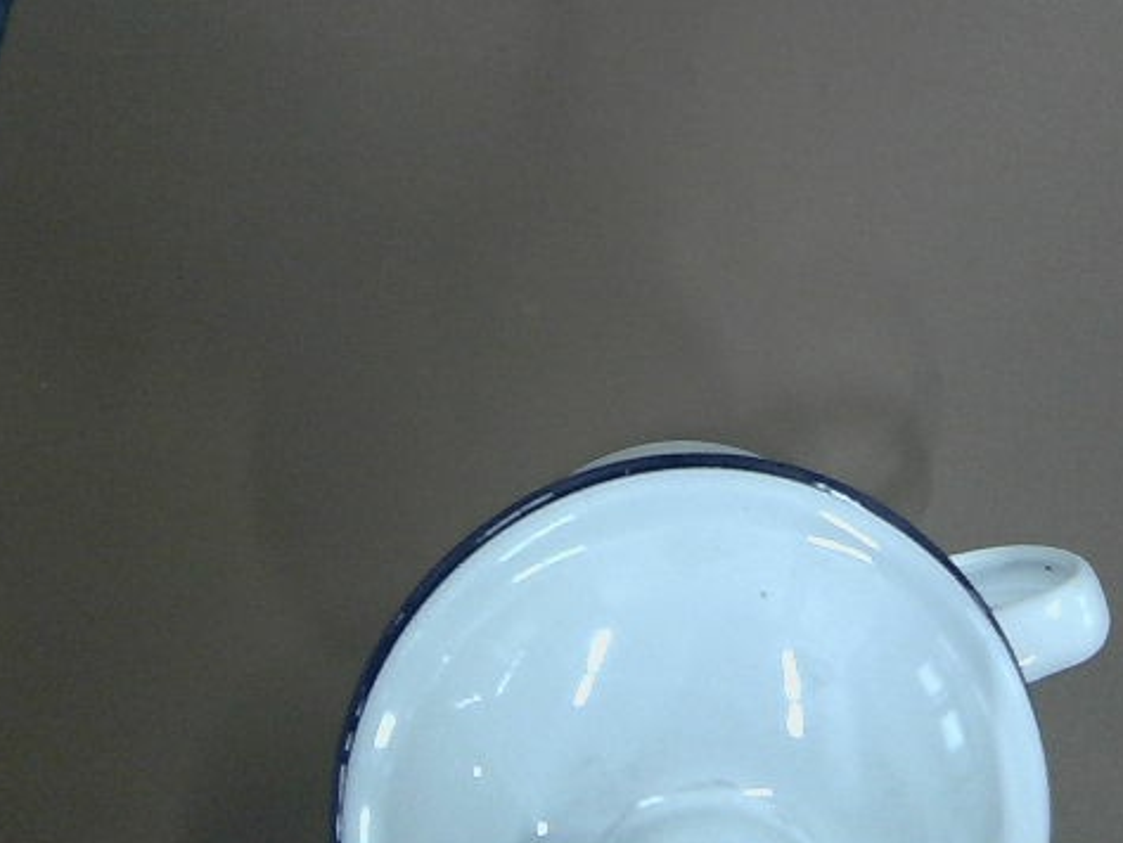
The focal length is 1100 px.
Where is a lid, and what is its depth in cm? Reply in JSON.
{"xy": [707, 659], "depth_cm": 17.2}
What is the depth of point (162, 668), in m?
0.26
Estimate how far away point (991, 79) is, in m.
0.28
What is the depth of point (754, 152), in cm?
27.5
